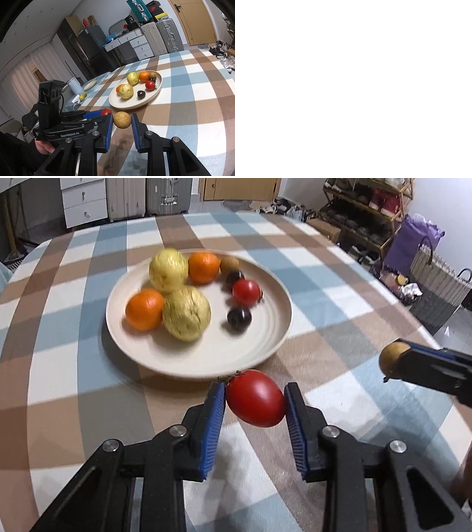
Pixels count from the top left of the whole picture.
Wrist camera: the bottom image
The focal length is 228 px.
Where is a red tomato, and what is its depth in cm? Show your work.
Location: (257, 397)
Edge pixels: (238, 417), (274, 382)
Size in the image = √((274 - 238)² + (417 - 382)²) = 50 px
True size ≈ 2.6 cm
Distance = focal length × true size / size in the image = 228 × 2.6 / 50 = 11.9 cm
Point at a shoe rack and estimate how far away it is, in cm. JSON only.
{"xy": [367, 190], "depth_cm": 153.1}
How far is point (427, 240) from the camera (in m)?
1.15
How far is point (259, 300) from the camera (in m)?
0.31
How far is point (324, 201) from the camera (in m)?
2.42
